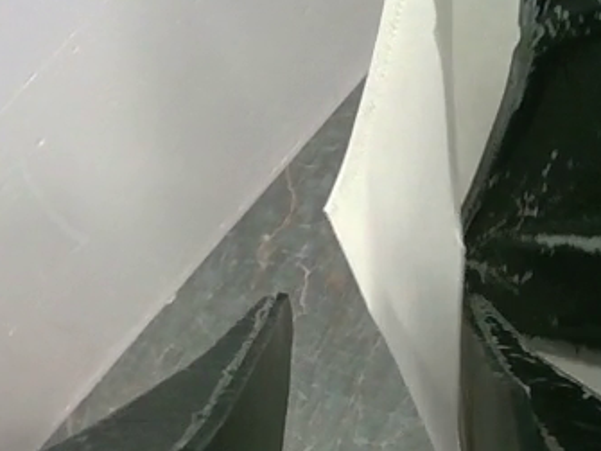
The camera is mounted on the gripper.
[request] Where along the depth axis is point <257, 225>, counting from the camera? Use centimeters. Just the number.
[reply] 73.4
[request] How far from the camera would you say point <155, 87> is? Use centimeters. Just the number.
[reply] 64.9
[request] Range to point <74, 18>? Use centimeters. Just the number.
[reply] 58.8
[request] I need the actual distance from point <452, 354> to point <155, 87>, not the on-screen one. Use centimeters. Just the number.
[reply] 52.8
[request] How far does the camera sit from point <9, 202>? Use centimeters. Just the number.
[reply] 62.6
[request] Does point <207, 13> lie farther from the camera than point <452, 354>? (yes/no)
[reply] yes
[request] What's the depth of point <266, 70> in this frame? Use centimeters. Just the number.
[reply] 70.2
